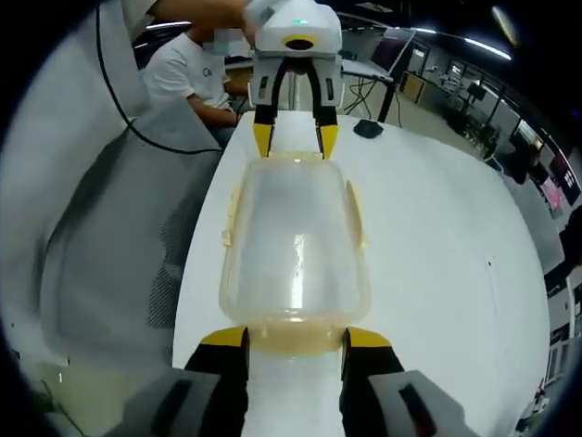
Input: The point at x=181, y=289 and the point at x=374, y=263: how much farther off is the second one? Use cm. Round it.
Output: 4 centimetres
Input: Which one is farther, camera-wise: the point at x=267, y=152 or the point at x=219, y=155?
Output: the point at x=219, y=155
Input: In this picture, how far from the camera is the point at x=155, y=293? Use cm. Round it.
Output: 22 centimetres
